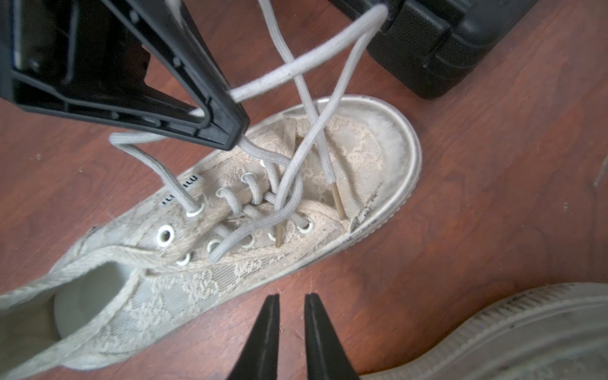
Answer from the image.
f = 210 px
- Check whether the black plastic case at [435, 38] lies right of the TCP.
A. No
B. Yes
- B. Yes
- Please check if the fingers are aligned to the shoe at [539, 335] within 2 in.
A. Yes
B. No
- B. No
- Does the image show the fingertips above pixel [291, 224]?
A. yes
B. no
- B. no
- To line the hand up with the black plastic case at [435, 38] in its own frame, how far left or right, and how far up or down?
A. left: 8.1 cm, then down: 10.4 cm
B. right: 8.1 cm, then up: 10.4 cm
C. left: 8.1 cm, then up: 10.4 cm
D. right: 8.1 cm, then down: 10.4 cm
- B. right: 8.1 cm, then up: 10.4 cm
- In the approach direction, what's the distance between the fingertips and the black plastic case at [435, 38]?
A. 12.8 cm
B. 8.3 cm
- B. 8.3 cm
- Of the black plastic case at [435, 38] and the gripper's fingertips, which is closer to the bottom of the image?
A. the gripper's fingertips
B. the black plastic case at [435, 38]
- A. the gripper's fingertips
